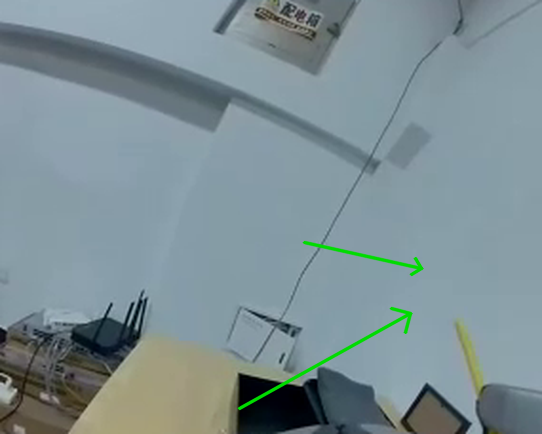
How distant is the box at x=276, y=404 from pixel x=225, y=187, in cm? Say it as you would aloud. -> Eighty-eight centimetres
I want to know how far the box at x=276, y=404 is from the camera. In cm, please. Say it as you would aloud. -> Forty-two centimetres
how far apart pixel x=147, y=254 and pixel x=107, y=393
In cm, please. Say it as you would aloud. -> Ninety-three centimetres
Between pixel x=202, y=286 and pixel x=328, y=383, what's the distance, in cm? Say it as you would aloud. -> Eighty-four centimetres
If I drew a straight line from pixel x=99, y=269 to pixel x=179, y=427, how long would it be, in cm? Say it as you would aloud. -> One hundred nine centimetres
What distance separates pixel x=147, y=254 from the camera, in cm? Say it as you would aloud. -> One hundred twenty-two centimetres
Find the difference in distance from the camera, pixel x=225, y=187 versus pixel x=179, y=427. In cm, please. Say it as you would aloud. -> Eighty-four centimetres
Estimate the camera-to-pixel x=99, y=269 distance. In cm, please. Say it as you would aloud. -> One hundred twenty-one centimetres
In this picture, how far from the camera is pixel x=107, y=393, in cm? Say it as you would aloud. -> Thirty-four centimetres
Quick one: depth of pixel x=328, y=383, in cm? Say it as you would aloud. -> Forty-one centimetres
